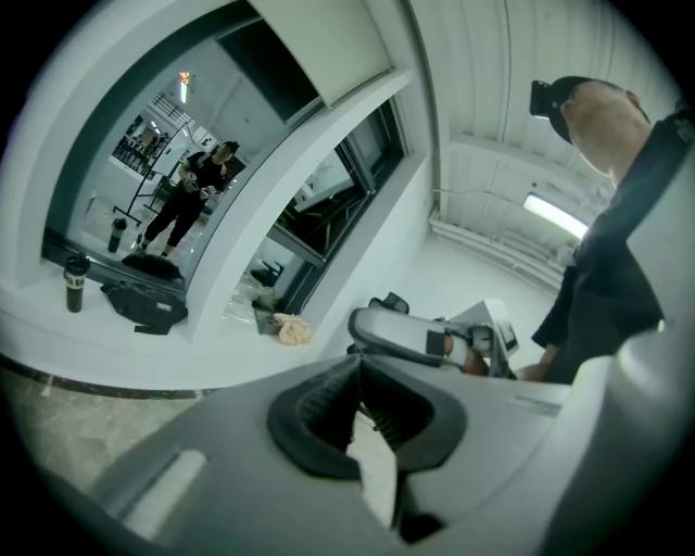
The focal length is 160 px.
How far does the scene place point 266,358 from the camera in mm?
907

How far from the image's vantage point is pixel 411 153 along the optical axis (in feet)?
4.386

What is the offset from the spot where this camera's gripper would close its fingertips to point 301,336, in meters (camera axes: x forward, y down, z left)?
(0.961, 0.366, 0.354)

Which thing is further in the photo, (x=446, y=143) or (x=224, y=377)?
(x=446, y=143)

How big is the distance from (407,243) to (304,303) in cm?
135.2

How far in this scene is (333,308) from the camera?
4.049ft

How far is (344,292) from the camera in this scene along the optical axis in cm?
124.9

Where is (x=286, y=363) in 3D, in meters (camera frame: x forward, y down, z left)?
(1.087, 0.652, 0.484)

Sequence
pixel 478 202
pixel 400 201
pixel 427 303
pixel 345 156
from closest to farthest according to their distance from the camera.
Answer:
1. pixel 345 156
2. pixel 400 201
3. pixel 478 202
4. pixel 427 303

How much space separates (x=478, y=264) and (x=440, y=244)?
0.648 m

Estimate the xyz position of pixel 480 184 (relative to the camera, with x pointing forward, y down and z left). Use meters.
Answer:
(1.394, -1.021, -1.433)

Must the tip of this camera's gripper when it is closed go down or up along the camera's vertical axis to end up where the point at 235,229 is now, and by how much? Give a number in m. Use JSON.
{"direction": "up", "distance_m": 0.233}

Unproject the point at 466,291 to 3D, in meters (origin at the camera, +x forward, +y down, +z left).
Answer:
(2.033, 0.223, -1.626)

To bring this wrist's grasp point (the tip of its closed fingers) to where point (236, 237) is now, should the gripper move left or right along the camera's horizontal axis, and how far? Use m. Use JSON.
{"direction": "left", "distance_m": 0.431}

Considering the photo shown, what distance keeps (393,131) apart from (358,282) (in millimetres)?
1419

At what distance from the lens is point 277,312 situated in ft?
4.319

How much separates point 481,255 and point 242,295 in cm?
286.4

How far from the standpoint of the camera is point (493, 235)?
1.884 meters

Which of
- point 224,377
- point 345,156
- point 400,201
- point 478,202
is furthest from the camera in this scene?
point 478,202

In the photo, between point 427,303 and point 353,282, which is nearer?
point 353,282

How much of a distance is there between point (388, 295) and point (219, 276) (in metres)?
1.270

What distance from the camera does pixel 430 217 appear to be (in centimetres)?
210.9

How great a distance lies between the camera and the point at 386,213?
1.245 m

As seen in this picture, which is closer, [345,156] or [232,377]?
[232,377]

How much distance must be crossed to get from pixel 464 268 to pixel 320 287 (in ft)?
6.838

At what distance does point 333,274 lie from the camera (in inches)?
49.83

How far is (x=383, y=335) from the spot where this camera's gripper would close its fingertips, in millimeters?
21
